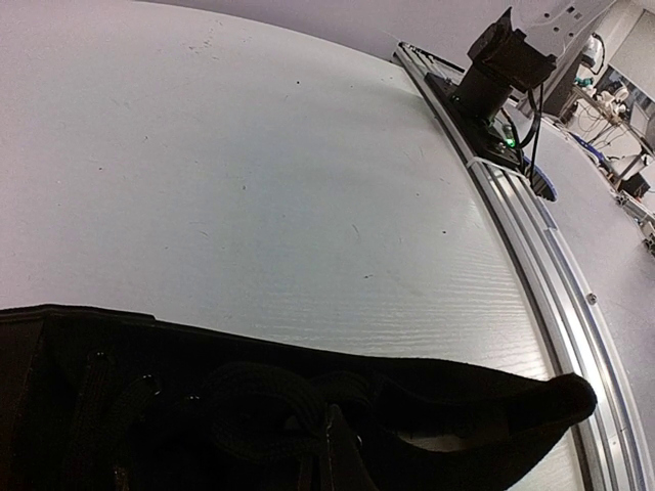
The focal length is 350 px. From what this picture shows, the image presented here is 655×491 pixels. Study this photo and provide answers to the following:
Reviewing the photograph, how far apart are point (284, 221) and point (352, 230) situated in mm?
44

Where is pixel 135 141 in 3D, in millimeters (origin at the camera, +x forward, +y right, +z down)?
(201, -120, -64)

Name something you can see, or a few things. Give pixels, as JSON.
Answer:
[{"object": "black shoe", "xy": [205, 410]}]

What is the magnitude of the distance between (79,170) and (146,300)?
0.324 feet

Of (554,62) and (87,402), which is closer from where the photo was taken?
(87,402)

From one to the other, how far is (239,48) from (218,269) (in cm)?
28.9

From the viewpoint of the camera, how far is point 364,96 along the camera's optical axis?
0.361 m

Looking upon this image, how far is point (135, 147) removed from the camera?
0.198 meters

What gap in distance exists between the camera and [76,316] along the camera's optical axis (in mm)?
97

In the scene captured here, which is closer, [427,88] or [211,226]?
[211,226]

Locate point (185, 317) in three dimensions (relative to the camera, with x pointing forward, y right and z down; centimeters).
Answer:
(14.5, -5.9, 3.5)

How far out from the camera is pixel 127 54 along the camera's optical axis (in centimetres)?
26.9

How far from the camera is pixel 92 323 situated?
9.8 cm

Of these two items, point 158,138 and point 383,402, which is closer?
point 383,402

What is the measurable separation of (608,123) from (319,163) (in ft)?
9.871

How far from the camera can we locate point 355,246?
20.9 centimetres

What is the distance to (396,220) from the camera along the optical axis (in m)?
0.238

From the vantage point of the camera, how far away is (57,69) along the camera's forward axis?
0.224 meters
